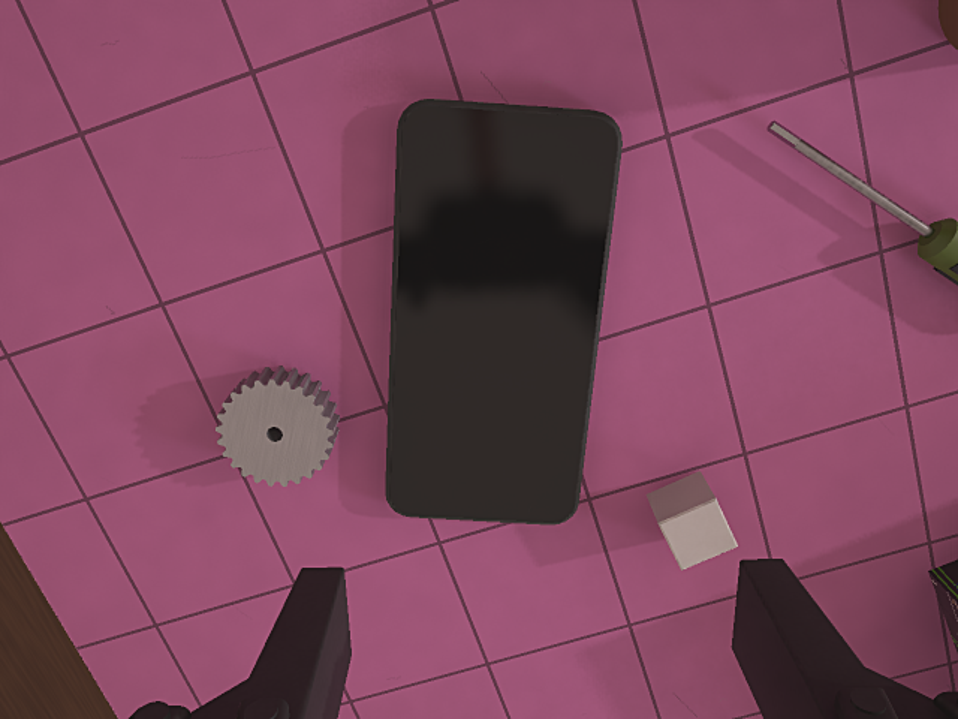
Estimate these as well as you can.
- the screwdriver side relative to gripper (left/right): right
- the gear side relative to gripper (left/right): left
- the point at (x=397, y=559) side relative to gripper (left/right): left
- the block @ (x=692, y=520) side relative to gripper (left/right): right
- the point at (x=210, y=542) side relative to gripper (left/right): left
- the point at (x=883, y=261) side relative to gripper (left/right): right
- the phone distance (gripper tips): 12.8 cm
